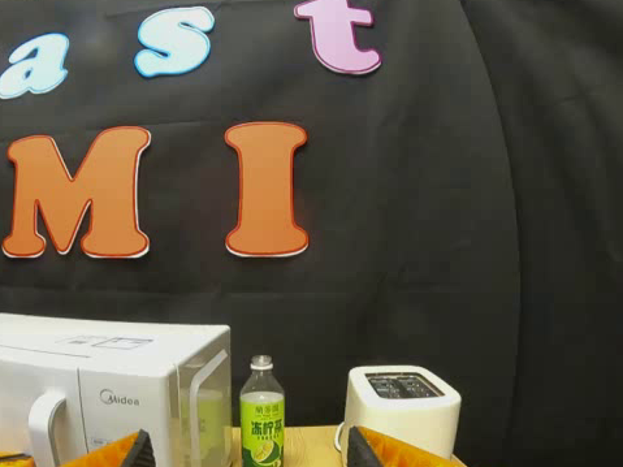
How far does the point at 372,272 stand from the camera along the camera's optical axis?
81.4 cm

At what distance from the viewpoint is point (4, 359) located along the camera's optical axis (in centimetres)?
29.4

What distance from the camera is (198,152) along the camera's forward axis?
0.81 meters

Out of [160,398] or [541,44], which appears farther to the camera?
[541,44]

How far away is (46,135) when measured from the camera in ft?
2.57

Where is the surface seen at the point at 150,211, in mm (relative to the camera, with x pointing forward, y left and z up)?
(789, 323, 53)

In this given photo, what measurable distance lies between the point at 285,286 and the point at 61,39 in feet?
3.00

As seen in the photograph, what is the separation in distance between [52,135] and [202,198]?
40.6 cm

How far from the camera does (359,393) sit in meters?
0.50

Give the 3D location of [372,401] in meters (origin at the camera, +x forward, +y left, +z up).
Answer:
(0.455, -0.079, -0.225)

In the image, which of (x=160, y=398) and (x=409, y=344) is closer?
(x=160, y=398)

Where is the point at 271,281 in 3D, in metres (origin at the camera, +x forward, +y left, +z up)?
(0.796, 0.077, -0.106)

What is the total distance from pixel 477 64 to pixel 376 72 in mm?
287

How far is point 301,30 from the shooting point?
2.883 feet

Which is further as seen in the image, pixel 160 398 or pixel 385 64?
pixel 385 64

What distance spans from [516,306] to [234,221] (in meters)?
0.64

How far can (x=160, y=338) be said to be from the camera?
44.2 centimetres

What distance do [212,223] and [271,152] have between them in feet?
0.66

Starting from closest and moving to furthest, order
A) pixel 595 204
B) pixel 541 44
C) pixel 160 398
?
pixel 160 398
pixel 595 204
pixel 541 44

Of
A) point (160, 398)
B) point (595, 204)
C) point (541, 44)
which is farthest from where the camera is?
point (541, 44)

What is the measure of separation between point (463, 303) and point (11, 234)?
3.287ft

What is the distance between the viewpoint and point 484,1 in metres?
0.91

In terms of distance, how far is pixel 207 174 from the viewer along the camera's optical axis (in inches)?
31.92
